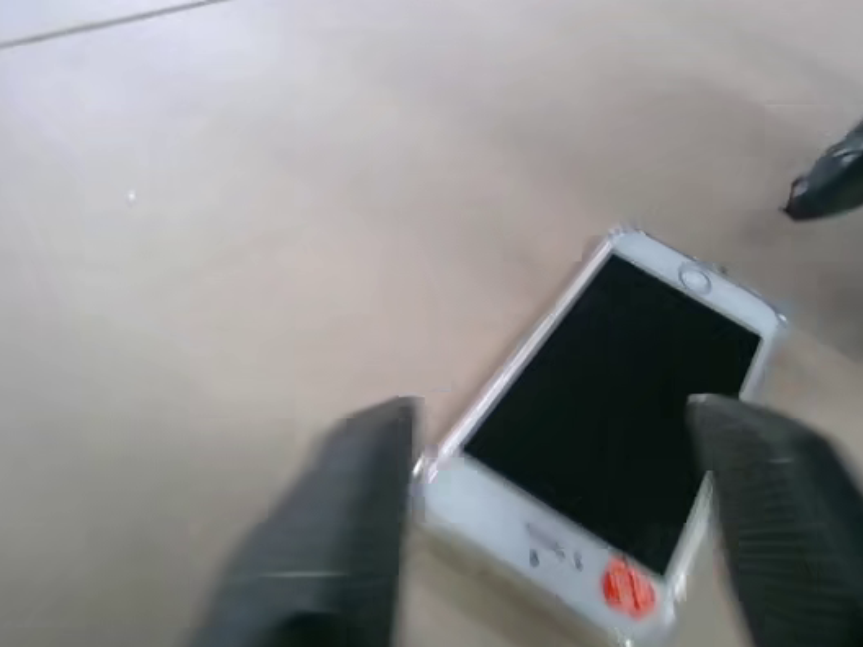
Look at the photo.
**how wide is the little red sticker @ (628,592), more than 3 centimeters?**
no

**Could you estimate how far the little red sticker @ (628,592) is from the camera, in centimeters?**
12.3

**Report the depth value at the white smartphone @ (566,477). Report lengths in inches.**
5.3

